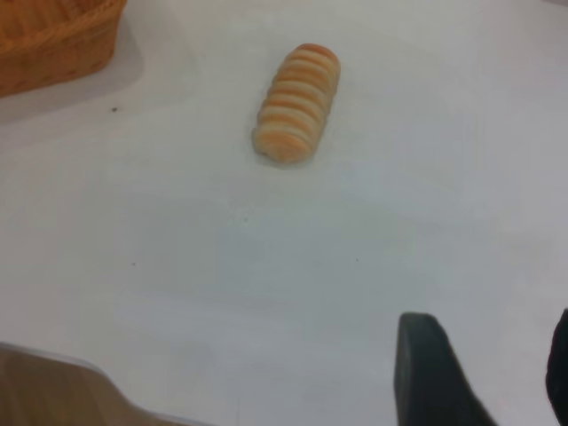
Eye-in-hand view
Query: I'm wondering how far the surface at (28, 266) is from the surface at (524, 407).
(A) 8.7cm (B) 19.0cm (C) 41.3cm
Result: C
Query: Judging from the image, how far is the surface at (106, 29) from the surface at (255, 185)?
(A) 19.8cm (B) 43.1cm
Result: A
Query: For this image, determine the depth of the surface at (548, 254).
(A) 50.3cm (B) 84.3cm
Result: A
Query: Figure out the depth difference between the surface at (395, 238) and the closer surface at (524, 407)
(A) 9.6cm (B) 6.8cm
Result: B
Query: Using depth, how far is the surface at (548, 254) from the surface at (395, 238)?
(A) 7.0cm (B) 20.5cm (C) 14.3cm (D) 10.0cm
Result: C
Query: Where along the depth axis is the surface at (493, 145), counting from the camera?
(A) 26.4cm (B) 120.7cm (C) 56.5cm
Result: C
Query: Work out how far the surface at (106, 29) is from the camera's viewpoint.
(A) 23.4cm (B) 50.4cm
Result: B
